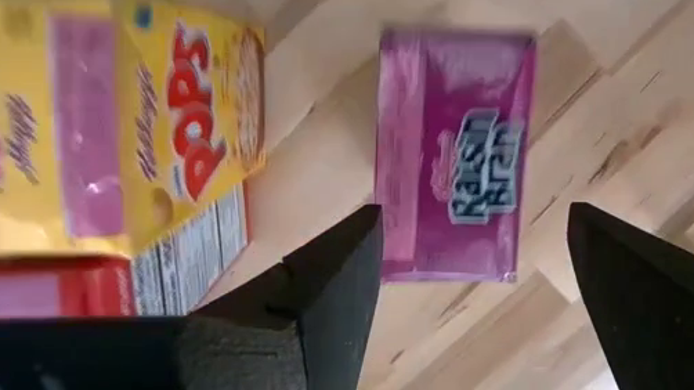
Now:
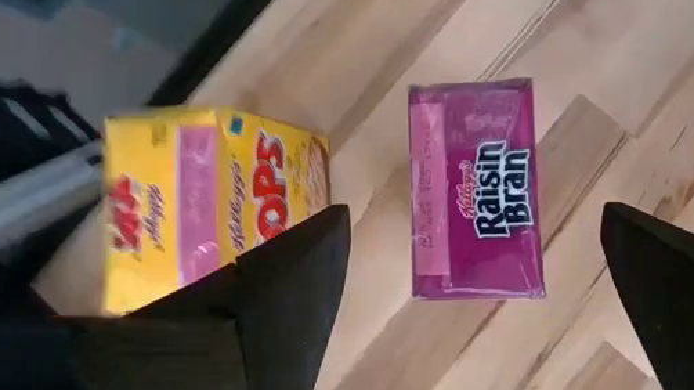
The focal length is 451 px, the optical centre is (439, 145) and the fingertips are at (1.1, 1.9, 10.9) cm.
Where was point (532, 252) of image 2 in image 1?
[509, 237]
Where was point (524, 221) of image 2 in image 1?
[506, 205]
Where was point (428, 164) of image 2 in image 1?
[400, 132]
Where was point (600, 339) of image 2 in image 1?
[533, 268]
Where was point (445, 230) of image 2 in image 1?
[415, 211]
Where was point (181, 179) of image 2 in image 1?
[60, 89]
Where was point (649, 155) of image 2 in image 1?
[617, 95]
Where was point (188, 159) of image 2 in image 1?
[70, 63]
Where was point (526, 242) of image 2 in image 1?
[504, 229]
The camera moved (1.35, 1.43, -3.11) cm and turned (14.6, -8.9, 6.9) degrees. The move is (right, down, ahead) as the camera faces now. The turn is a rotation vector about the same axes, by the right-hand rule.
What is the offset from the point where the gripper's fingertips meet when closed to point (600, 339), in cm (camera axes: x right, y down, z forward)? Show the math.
Match in image 1: (533, 268)
Lens distortion: small
With the camera's turn undone = (533, 268) rotated by (-14.6, 8.9, -6.9) degrees = (649, 395)
Shift in y = 395 − 339 = 56 px
Pixels from centre = 395 − 145 = 250 px
Depth = (focal length × move down − pixels from centre × move ahead) / shift = (451 × 1.43 − 250 × (-3.11)) / 56 = (644.93 − (-777.5)) / 56 = 1422.43 / 56 = 25.4 cm
Right of the camera = (x − centre x) × depth / focal length = (600 − 439) × 25.4 / 451 = 9.1 cm
Down from the camera = (y − centre y) × depth / focal length = (339 − 145) × 25.4 / 451 = 10.9 cm
Offset = (right, down, depth) − fingertips = (9.1, 10.9, 25.4) − (1.1, 1.9, 10.9) = (8.0, 9.0, 14.5) cm
Between the fingers? no
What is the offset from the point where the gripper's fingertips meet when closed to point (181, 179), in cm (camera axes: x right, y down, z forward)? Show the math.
Match in image 1: (60, 89)
Lens distortion: small
With the camera's turn undone = (60, 89) rotated by (-14.6, 8.9, -6.9) degrees = (166, 242)
Shift in y = 242 − 179 = 63 px
Pixels from centre = 242 − 145 = 97 px
Depth = (focal length × move down − pixels from centre × move ahead) / shift = (451 × 1.43 − 97 × (-3.11)) / 63 = (644.93 − (-301.67)) / 63 = 946.6 / 63 = 15.0 cm
Right of the camera = (x − centre x) × depth / focal length = (181 − 439) × 15.0 / 451 = -8.6 cm
Down from the camera = (y − centre y) × depth / focal length = (179 − 145) × 15.0 / 451 = 1.1 cm
Offset = (right, down, depth) − fingertips = (-8.6, 1.1, 15.0) − (1.1, 1.9, 10.9) = (-9.7, -0.8, 4.1) cm
Between the fingers? no
